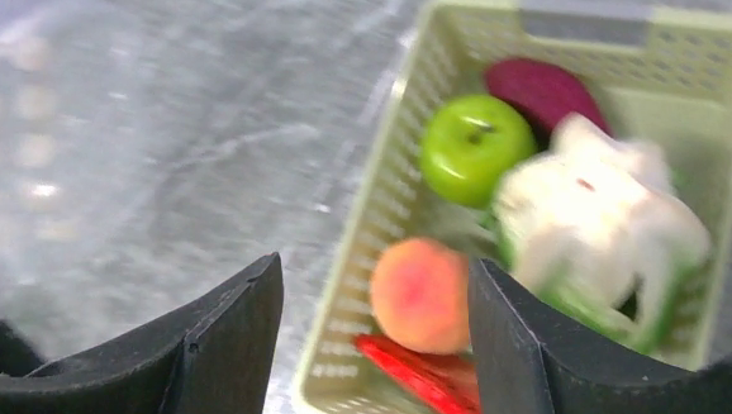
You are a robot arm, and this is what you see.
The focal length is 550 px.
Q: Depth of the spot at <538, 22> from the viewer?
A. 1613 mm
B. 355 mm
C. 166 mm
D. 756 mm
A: B.
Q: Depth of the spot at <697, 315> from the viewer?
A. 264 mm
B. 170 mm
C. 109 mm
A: A.
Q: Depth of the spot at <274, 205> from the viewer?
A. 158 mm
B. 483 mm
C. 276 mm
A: B.
